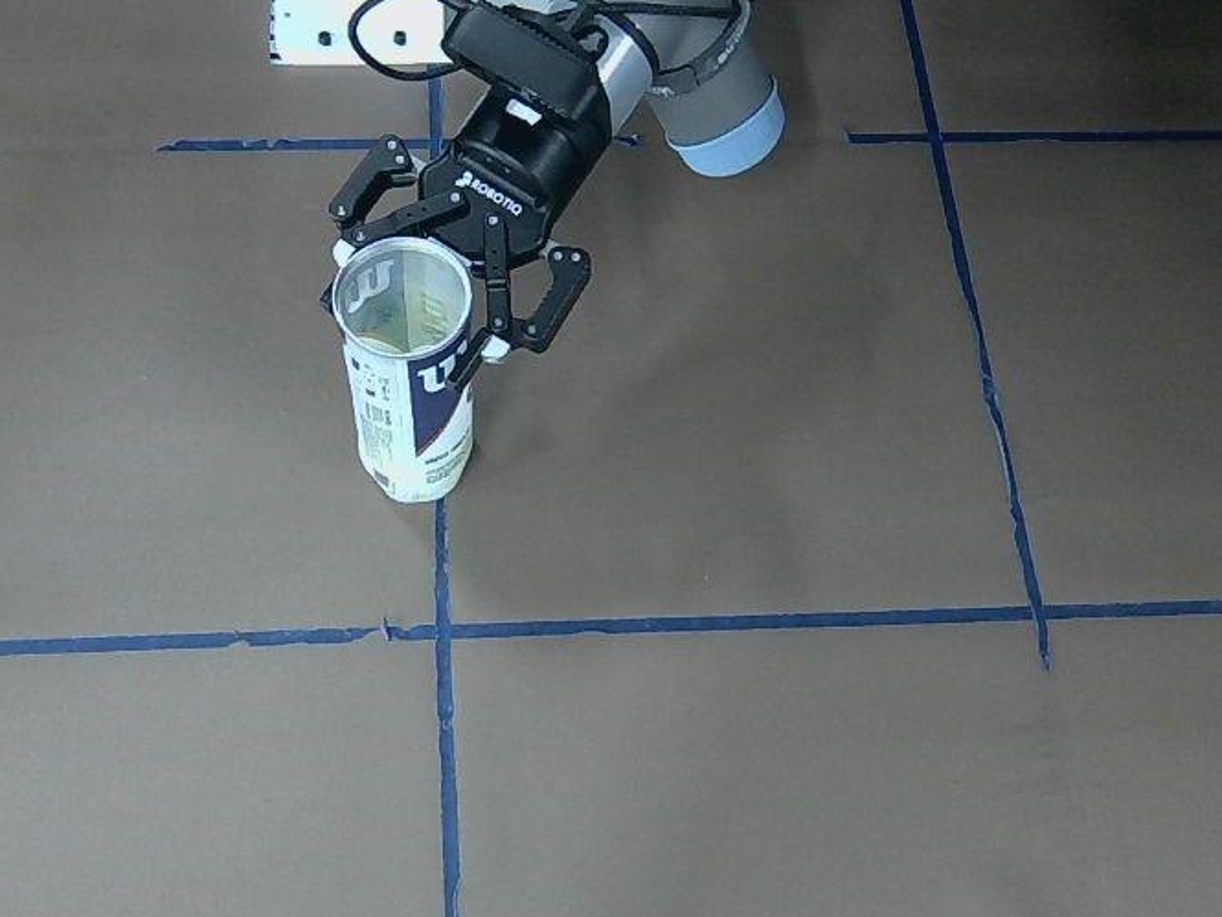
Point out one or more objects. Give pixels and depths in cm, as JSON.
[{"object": "clear tennis ball can", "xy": [403, 304], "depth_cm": 76.4}]
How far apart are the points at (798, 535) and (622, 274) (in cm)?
24.0
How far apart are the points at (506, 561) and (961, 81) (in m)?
0.569
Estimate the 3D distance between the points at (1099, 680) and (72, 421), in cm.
71.8
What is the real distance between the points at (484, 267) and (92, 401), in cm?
34.1
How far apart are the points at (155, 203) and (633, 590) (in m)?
0.466
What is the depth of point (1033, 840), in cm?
79.5
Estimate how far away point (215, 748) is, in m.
0.794
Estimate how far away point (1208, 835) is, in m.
0.802
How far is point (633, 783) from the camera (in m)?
0.795
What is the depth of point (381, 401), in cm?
73.9
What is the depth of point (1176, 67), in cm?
106.5
